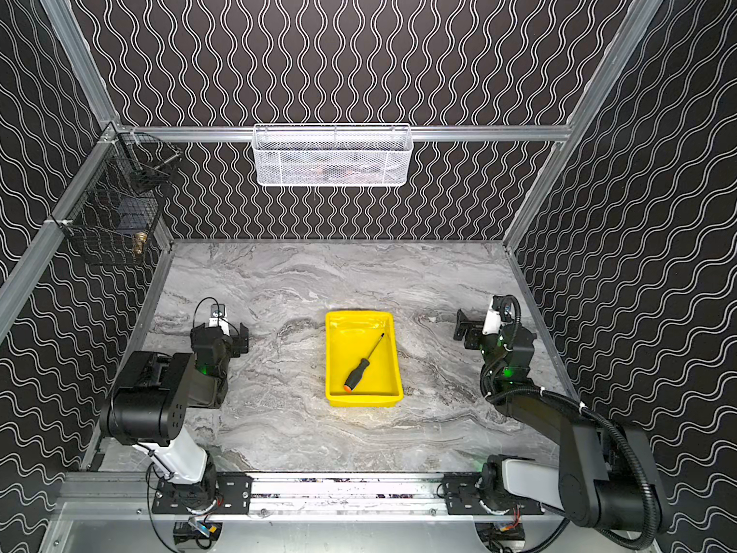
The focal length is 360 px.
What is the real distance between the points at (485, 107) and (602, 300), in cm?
55.2
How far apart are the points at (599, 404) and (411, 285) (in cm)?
54.3
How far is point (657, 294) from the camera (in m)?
0.695
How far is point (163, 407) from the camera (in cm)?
47.3
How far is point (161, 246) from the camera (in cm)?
124.6
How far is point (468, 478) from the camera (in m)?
0.772
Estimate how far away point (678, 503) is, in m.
0.665
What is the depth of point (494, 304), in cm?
78.3
